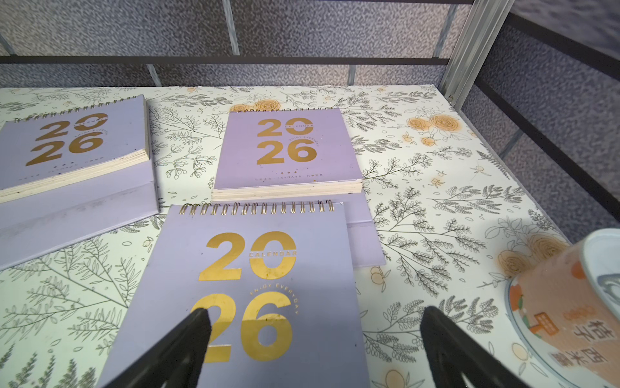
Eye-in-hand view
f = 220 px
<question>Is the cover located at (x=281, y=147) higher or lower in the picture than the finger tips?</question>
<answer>higher</answer>
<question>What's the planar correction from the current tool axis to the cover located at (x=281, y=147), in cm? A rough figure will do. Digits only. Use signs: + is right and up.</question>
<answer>(-4, 2)</answer>
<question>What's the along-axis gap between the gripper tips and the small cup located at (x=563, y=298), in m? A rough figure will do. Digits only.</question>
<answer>0.03</answer>
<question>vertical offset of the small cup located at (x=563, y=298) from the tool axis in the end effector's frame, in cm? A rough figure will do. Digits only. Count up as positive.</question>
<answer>-2</answer>
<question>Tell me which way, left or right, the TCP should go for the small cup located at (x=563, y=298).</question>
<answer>right</answer>
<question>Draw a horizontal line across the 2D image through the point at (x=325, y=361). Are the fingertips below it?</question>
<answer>no</answer>
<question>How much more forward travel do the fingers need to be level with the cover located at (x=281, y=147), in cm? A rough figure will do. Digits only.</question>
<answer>18</answer>
